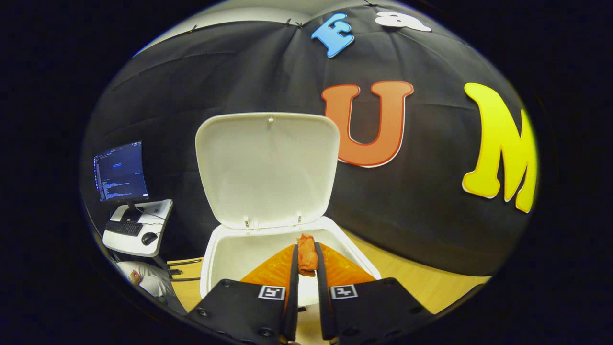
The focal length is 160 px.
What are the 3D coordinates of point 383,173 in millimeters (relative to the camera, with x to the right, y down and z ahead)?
(209, -12, 380)

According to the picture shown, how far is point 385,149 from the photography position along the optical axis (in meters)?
0.36

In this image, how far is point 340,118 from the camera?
1.495 feet

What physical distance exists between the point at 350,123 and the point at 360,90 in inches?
4.95

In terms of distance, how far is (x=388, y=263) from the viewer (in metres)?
0.39

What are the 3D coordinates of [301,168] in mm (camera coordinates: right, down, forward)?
(-7, -14, 222)

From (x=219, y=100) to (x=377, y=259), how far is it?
97.8cm

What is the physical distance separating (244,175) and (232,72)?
2.103 ft

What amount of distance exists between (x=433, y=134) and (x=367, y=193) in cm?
26.8

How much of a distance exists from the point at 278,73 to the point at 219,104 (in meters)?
0.32

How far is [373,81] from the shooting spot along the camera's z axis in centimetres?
32.6

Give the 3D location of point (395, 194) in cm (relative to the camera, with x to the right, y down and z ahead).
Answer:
(23.5, 5.1, 35.6)

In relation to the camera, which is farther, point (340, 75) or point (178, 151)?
point (178, 151)

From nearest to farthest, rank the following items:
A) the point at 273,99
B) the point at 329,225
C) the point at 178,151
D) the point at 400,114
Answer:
the point at 329,225, the point at 400,114, the point at 273,99, the point at 178,151

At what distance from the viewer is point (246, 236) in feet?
0.77

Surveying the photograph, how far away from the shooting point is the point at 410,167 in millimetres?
307

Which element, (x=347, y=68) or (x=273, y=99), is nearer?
(x=347, y=68)

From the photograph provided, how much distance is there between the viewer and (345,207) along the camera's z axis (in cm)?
51.5

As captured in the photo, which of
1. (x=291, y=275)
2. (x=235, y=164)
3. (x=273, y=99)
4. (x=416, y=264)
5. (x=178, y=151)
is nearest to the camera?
(x=291, y=275)

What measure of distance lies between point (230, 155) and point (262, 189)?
7.4cm

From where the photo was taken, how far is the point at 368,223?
1.480 feet

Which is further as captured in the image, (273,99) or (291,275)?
(273,99)

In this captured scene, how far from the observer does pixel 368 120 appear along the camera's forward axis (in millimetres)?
385
